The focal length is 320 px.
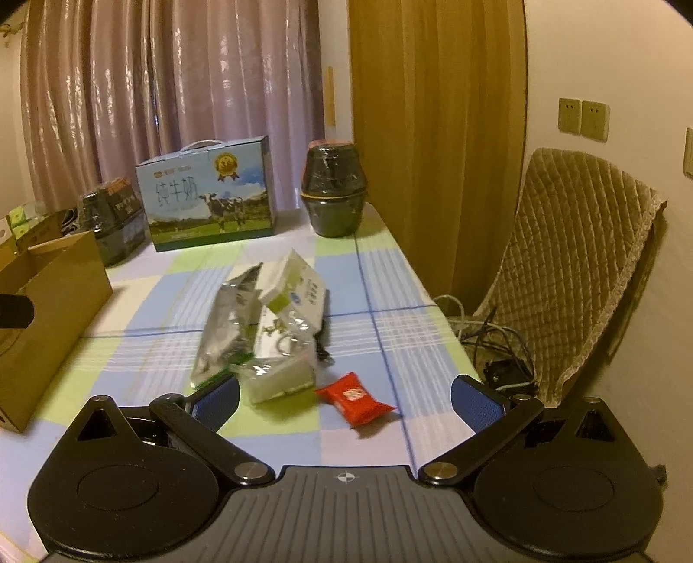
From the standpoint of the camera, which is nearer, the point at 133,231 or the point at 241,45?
the point at 133,231

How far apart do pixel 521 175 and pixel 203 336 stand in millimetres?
925

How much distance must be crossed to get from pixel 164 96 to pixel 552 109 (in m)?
1.588

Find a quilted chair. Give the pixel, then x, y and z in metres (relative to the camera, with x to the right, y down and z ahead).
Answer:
(576, 269), at (0.503, -0.067, 0.571)

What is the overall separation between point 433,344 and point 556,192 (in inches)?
21.93

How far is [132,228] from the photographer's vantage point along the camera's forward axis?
0.620 m

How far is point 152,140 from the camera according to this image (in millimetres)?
1241

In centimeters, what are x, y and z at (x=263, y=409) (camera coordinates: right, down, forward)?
(-8.0, 10.6, 29.5)

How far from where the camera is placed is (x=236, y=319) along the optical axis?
0.326 meters

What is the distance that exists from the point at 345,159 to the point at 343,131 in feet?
1.234

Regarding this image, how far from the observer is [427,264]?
0.932 metres

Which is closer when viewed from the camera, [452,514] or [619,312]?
[452,514]

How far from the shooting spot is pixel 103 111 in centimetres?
110.4

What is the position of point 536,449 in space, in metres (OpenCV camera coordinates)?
(0.043, 0.033, 0.057)

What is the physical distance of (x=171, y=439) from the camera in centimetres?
7.1

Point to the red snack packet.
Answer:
(355, 401)

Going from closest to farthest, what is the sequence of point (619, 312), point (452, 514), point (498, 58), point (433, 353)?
point (452, 514)
point (433, 353)
point (619, 312)
point (498, 58)

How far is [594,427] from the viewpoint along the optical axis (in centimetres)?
6.5

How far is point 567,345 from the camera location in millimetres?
598
